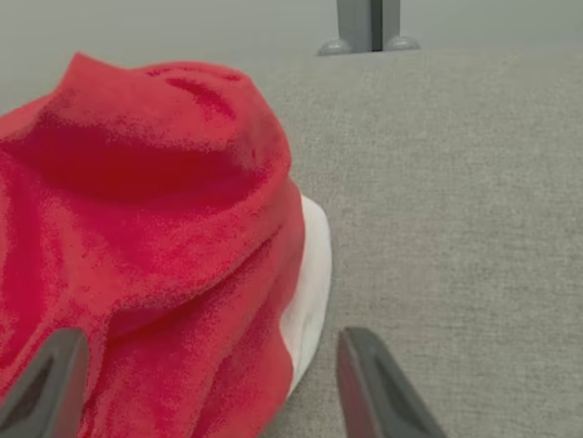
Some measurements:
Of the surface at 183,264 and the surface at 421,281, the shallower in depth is the surface at 183,264.
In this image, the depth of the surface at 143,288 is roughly 13.8 centimetres.
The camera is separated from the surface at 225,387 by 15.5 centimetres.
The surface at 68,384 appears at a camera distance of 8.5 centimetres.
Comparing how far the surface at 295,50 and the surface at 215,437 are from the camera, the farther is the surface at 295,50.
